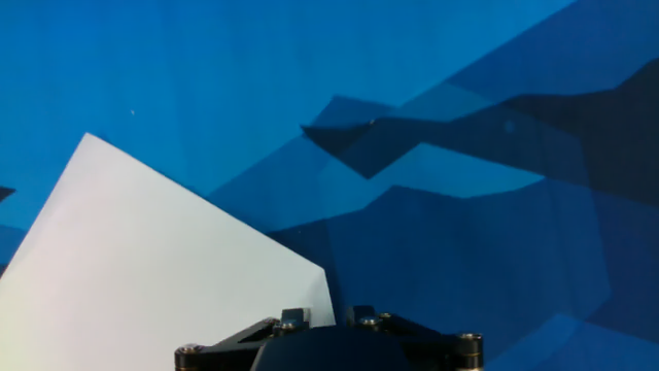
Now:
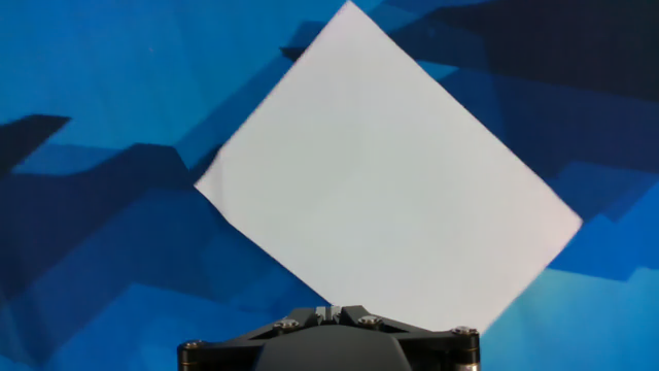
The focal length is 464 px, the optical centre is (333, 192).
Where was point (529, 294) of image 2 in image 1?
out of view
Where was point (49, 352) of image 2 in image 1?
out of view
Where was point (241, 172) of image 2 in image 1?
[229, 289]
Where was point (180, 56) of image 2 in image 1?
[171, 125]
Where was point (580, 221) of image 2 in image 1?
out of view
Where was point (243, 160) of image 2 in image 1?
[234, 271]
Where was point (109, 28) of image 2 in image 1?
[85, 81]
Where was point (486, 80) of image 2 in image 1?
[583, 197]
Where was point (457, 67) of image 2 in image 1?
[543, 175]
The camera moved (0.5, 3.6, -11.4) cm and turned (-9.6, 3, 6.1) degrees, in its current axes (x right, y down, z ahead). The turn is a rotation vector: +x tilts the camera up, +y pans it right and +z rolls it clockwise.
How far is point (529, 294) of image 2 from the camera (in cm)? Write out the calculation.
Match in image 1: out of view, so can't triangulate
Depth ≈ 44.8 cm
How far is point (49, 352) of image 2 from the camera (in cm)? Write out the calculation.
Match in image 1: out of view, so can't triangulate
Depth ≈ 41.8 cm
